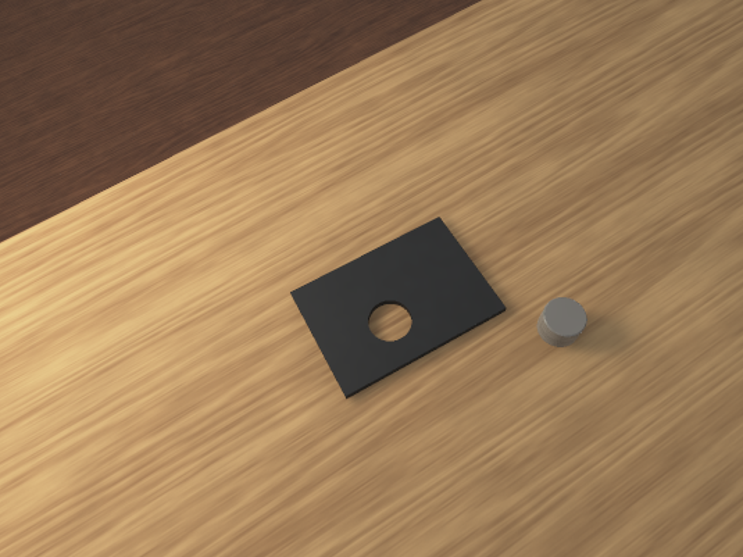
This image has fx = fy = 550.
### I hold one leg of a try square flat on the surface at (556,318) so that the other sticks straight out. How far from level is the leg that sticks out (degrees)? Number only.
90

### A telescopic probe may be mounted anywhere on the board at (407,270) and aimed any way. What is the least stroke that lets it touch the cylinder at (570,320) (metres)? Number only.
0.030

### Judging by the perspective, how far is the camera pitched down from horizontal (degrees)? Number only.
63

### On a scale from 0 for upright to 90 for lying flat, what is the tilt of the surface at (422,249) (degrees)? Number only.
90

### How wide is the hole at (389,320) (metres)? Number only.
0.040

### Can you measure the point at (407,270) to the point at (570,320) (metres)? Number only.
0.152

